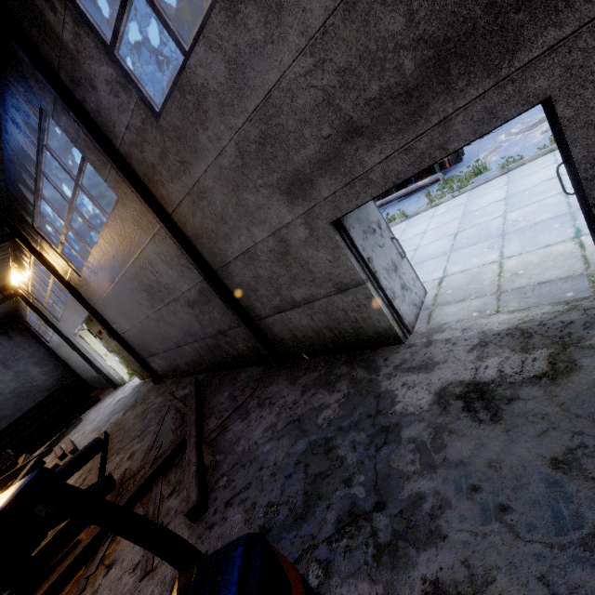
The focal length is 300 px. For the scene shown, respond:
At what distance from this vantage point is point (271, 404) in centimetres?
553

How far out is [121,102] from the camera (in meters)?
4.62

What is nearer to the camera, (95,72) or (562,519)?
(562,519)

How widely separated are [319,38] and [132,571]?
22.5 ft

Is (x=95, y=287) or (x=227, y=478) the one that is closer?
(x=227, y=478)

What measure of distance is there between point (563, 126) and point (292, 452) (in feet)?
14.8

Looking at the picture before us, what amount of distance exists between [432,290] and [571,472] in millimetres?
3763

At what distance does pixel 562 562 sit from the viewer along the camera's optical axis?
1.85 meters

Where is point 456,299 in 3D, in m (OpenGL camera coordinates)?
(2.64, -0.04, -4.92)

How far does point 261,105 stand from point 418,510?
4.50 metres

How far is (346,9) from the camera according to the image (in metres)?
2.66

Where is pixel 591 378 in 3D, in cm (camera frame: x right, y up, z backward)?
(258, -71, -261)

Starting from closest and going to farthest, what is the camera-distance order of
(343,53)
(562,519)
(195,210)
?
(562,519)
(343,53)
(195,210)

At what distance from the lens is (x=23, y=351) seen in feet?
70.3

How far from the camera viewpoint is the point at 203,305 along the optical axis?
7.05 meters

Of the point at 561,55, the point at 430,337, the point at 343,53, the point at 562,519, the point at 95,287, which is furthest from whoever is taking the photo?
the point at 95,287

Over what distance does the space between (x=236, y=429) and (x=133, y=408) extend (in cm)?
809

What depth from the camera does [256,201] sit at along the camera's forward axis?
4.43 metres

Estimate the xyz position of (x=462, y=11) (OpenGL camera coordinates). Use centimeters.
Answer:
(129, 223, -232)

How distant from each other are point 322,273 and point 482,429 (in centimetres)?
278

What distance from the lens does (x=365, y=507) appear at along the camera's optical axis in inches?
113

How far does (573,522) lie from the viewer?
1.97 meters
